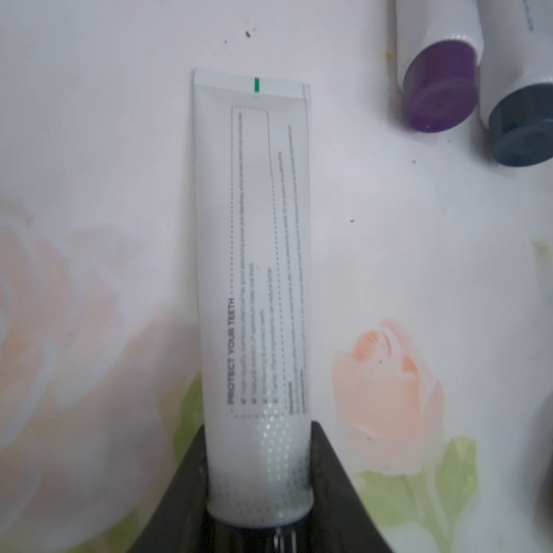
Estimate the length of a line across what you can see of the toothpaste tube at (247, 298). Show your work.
True span ~ 3.4 cm
Edge pixels: (198, 299), (306, 297)
Apparent span = sqrt((306 - 198)**2 + (299 - 297)**2) = 108 px
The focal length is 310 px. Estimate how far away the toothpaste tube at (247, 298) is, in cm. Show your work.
Depth = focal length * true span / apparent span = 310 * 3.4 / 108 = 9.8 cm
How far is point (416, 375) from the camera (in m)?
0.116
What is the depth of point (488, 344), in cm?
12.5
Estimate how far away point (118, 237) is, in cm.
10.4
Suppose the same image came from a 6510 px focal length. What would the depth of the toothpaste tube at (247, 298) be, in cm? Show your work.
Depth = focal length * true span / apparent span = 6510 * 3.4 / 108 = 204.9 cm
